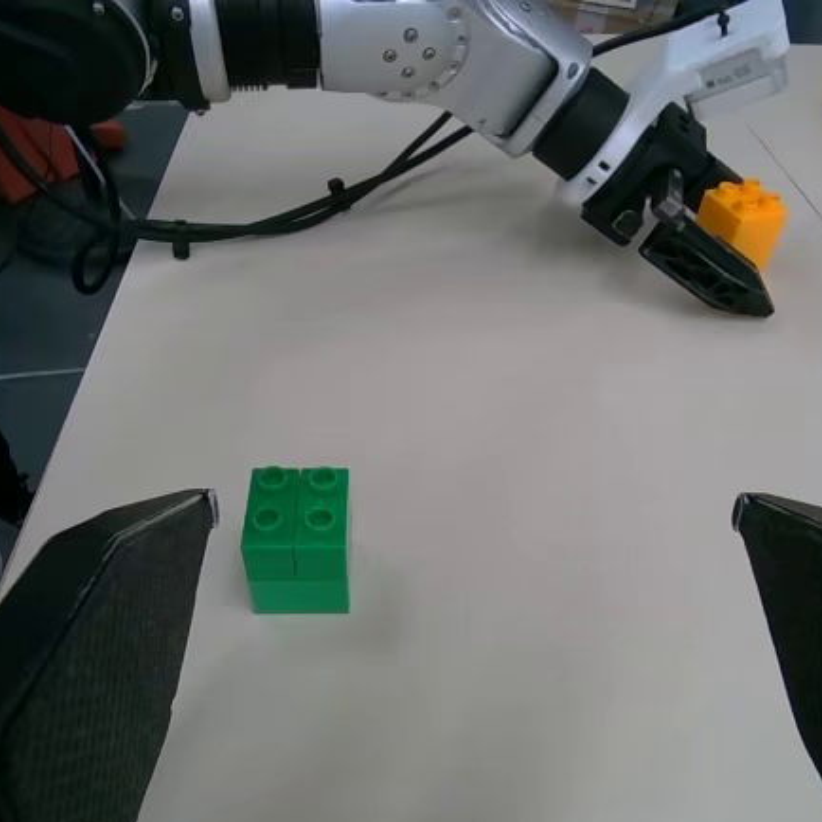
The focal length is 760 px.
The green cube at x=300, y=542 stays put while the orange-yellow cube at x=741, y=213 is moved to it. Is that move closer to the camera or farther from the camera?
A) farther B) closer
B)
Would the orange-yellow cube at x=741, y=213 turn out narrow enough for fingers spreading to 2 cm?
A) Yes B) No
B)
In this photo, with respect to the orange-yellow cube at x=741, y=213, does the green cube at x=300, y=542 appear left or right?
A) right B) left
B)
